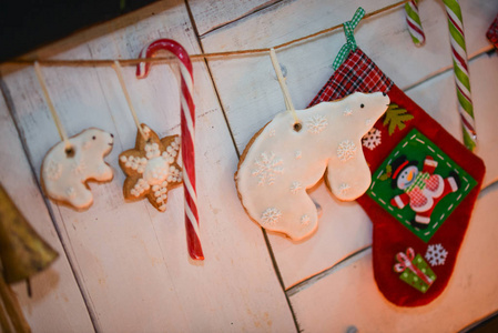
Operator: Estimate the distance between the camera and the large polar bear cookie near (307, 161). No need to be exact. Tell me briefly.
Robot: Approximately 38 centimetres.
Operator: I need to know which is nearer the camera, the cookie hanging loop near (52, 108) or the red christmas stocking near (409, 189). Answer in a sentence.
Robot: The cookie hanging loop is nearer.
Operator: please estimate depth for the green checkered ribbon near (348, 38)
No need to be exact. Tell me briefly.
Robot: Around 40 centimetres.
Operator: Can you estimate how far the cookie hanging loop near (52, 108) is from the red christmas stocking near (409, 189)? No need to be exact. Tell me briefly.
Robot: Roughly 25 centimetres in a straight line.
Operator: Find the depth of pixel (64, 114). No need to be exact. Tell me briefly.
Robot: Somewhere near 37 centimetres.
Operator: How far away does the red and white candy cane near (185, 134) sit from the point where this was shot? No need to be exact. Tell me briefly.
Robot: Close to 37 centimetres.
Operator: For the log: distance between the green checkered ribbon near (348, 38) and the large polar bear cookie near (307, 161)? No need to be exact. Tell me briefly.
Robot: 9 centimetres
Operator: Is it more than 20 centimetres from the camera to pixel (253, 98)?
Robot: yes
